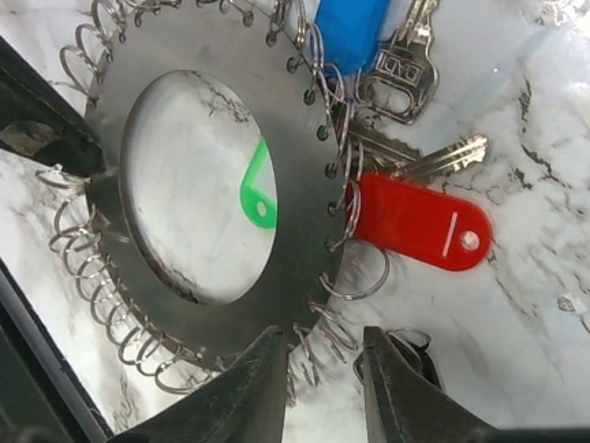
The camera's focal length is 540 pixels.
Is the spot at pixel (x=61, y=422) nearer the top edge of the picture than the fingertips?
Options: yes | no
no
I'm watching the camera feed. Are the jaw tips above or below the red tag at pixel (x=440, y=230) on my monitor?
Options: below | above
below
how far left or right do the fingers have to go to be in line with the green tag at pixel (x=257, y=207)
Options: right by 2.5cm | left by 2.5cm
left by 2.5cm
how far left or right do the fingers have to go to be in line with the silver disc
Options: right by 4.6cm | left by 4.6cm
left by 4.6cm
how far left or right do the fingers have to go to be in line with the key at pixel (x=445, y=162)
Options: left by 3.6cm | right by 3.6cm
right by 3.6cm
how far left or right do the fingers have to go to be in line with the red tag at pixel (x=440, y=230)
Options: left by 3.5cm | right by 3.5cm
right by 3.5cm
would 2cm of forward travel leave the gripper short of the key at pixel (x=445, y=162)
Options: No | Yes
Yes
